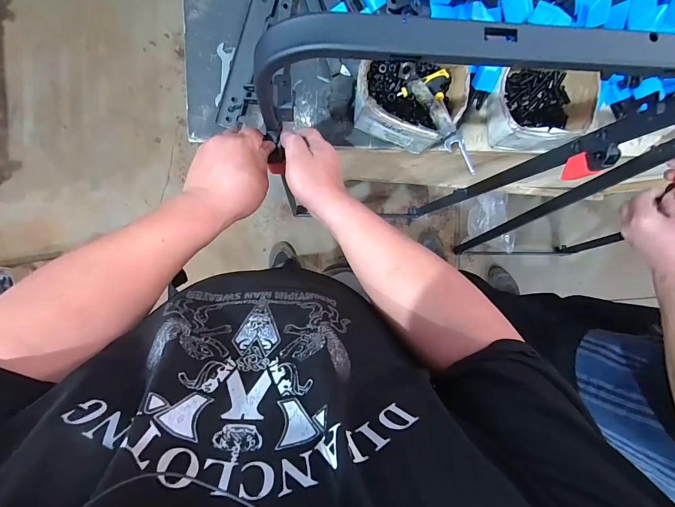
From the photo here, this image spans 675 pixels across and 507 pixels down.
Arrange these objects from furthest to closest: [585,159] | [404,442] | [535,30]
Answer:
1. [585,159]
2. [535,30]
3. [404,442]

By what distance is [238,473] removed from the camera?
195 millimetres

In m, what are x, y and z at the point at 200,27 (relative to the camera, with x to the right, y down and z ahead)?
(-0.221, -0.363, 0.544)

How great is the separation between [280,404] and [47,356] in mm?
196

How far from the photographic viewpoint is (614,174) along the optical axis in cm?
74.9

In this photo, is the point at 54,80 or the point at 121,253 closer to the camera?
the point at 121,253

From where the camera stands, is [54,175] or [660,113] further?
[54,175]

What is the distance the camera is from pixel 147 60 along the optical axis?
1.273 meters

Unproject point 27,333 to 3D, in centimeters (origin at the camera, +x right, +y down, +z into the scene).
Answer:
(-24.2, 6.3, 26.4)

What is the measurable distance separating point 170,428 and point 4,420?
103mm

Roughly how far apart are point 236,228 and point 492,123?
97.6 centimetres

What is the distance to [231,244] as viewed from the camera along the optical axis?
1300mm

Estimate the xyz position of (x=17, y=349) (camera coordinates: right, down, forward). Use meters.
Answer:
(-0.243, 0.073, 0.258)

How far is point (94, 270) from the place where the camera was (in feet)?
0.989

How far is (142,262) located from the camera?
0.321 meters

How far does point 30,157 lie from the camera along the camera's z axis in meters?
1.215

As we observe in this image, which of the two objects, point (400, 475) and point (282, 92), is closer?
point (400, 475)

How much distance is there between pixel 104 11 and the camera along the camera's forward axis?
4.098ft

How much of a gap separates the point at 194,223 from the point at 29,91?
140.4 centimetres

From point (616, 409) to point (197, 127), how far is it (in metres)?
0.840

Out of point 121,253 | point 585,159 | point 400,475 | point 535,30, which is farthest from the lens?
point 585,159

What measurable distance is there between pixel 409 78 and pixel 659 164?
52.5 centimetres

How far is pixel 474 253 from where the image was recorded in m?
1.493
